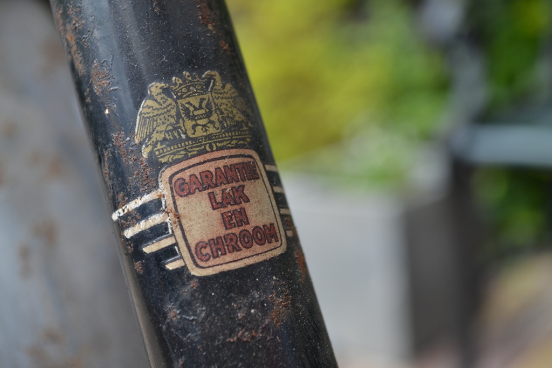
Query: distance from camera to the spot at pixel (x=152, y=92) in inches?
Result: 4.9
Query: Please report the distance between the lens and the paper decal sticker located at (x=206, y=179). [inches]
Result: 4.8
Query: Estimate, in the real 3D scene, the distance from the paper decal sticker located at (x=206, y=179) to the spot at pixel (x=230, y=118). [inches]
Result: 0.5
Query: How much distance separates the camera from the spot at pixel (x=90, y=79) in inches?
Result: 5.0
